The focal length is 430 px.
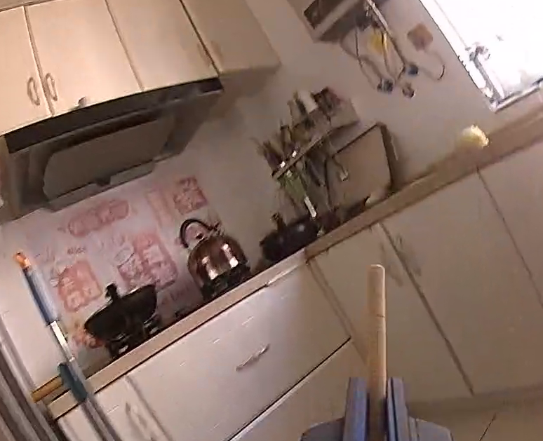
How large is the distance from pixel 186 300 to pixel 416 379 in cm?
107.9

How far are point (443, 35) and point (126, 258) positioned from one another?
5.435 ft

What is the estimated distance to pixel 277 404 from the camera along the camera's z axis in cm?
133.8

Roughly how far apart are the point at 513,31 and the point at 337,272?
1.20m

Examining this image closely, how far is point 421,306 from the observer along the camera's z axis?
133.4 centimetres

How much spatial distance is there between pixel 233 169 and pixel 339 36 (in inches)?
35.76

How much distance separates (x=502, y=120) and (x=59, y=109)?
67.21 inches

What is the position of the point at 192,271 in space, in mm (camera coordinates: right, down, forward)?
(-334, 204, 1783)

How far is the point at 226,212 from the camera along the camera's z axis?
88.96 inches

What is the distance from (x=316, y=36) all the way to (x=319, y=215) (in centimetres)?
86.6

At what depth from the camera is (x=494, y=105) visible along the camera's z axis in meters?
1.53

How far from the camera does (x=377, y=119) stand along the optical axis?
1.92 meters

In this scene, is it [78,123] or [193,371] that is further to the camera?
[78,123]

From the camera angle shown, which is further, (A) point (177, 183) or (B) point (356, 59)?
(A) point (177, 183)

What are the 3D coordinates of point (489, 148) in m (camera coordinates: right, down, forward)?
(0.551, -0.202, 1.009)

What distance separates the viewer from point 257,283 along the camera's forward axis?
1.50 metres

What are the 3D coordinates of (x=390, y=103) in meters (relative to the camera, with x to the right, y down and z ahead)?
(0.511, -0.540, 1.851)

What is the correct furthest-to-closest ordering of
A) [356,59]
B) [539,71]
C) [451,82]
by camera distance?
[356,59] → [451,82] → [539,71]

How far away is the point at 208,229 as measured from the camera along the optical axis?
188.5 cm

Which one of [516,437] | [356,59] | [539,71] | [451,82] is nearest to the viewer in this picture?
[516,437]

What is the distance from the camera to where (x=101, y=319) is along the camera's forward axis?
53.09 inches

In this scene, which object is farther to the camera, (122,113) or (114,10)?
(114,10)

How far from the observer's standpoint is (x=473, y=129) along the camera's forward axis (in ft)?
3.99
